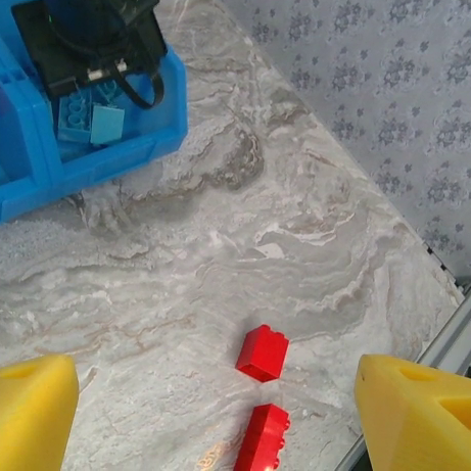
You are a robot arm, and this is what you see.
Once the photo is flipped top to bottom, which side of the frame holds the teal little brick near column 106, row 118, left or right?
Left

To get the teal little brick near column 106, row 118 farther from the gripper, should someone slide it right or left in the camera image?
Left

